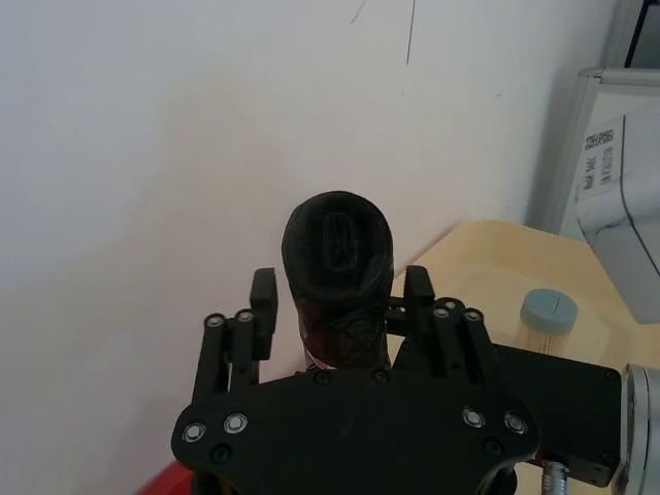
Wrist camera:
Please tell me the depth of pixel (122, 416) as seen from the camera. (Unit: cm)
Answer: 26.3 centimeters, roughly.
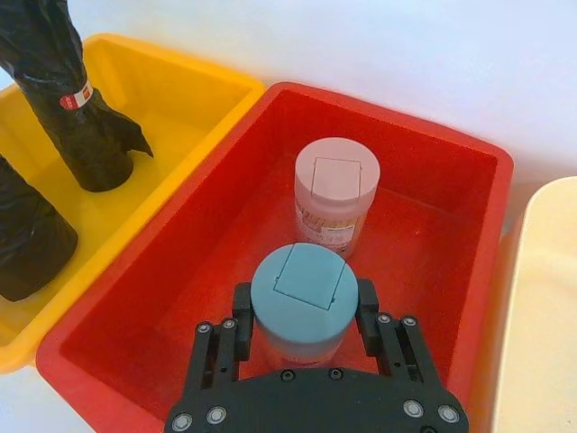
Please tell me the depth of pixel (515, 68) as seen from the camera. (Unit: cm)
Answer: 20.8 centimeters, roughly.
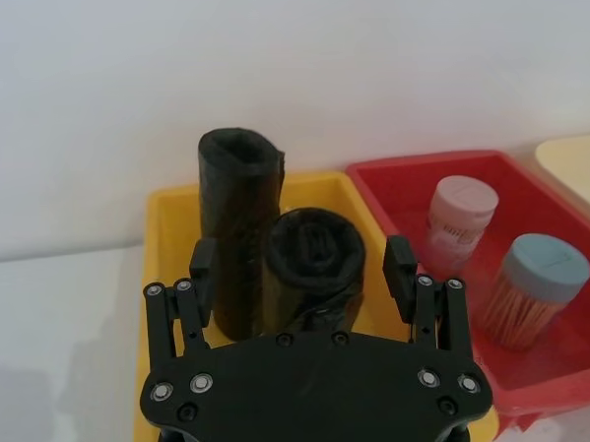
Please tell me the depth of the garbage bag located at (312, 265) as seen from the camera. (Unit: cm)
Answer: 15.0 centimeters, roughly.
